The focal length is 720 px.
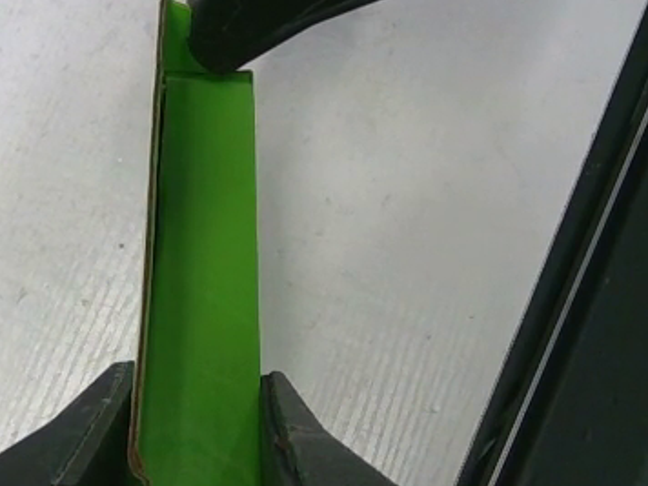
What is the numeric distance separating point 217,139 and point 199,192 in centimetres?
1.8

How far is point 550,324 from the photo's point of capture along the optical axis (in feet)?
0.87

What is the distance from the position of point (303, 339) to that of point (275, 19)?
122 millimetres

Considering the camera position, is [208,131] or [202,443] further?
[208,131]

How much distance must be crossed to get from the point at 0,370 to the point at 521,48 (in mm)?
220

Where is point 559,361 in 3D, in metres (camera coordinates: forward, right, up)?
(0.264, 0.082, -0.042)

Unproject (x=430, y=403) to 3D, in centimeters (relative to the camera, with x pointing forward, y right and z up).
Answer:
(25.4, 3.7, -5.6)

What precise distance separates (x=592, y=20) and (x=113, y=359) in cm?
21.3

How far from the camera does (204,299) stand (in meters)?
0.14

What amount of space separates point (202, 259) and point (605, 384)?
0.575 ft

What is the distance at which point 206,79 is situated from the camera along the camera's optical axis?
18.1cm

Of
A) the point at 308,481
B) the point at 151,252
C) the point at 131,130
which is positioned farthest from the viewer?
the point at 131,130

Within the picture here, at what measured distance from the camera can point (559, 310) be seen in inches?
10.48

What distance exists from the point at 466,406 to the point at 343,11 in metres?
0.15

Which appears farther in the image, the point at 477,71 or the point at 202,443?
the point at 477,71

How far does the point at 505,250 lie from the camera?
266mm

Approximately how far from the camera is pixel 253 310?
14.3cm

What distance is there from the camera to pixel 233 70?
17.8cm

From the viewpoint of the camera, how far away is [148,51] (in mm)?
260

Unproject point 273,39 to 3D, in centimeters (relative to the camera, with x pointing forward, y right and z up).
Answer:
(16.6, -1.2, 4.6)

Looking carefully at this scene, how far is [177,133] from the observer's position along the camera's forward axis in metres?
0.17

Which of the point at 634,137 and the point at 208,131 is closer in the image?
the point at 208,131

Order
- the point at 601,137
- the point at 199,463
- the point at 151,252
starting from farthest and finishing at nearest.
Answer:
the point at 601,137 > the point at 151,252 > the point at 199,463
